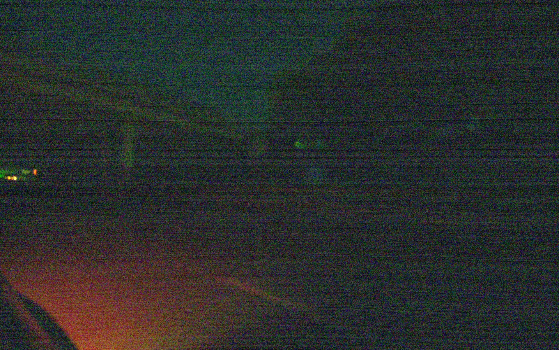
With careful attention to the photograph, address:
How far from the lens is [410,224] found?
24.1 ft

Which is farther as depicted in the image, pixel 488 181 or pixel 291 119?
pixel 291 119

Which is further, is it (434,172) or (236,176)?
(236,176)

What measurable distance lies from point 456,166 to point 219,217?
22.4 m

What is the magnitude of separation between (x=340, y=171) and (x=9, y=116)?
29523 millimetres

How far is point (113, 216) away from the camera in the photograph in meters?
11.5

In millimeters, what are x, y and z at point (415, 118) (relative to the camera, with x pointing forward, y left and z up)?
(22681, -10913, 4215)

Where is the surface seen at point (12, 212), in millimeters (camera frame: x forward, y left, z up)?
(13198, 11939, -1703)

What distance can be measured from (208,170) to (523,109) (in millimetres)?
48775

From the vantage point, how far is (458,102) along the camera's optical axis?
21.0 metres

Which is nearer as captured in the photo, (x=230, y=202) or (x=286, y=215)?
(x=286, y=215)

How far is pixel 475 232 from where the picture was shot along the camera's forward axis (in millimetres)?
6437

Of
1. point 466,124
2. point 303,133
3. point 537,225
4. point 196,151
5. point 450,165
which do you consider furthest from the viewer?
point 196,151

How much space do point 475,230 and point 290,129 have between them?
2928 cm

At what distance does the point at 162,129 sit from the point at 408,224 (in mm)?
24465

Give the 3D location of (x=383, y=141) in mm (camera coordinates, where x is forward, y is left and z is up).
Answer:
(26236, -9796, 2874)

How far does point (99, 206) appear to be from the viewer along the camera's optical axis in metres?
15.8

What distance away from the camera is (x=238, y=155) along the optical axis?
5006cm

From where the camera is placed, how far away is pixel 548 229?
5.12 meters

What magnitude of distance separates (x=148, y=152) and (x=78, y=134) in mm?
14097

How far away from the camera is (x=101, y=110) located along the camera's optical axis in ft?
65.7

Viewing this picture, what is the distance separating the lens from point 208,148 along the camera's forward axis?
133 feet

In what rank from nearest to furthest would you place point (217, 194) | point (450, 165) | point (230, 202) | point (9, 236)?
1. point (9, 236)
2. point (230, 202)
3. point (217, 194)
4. point (450, 165)
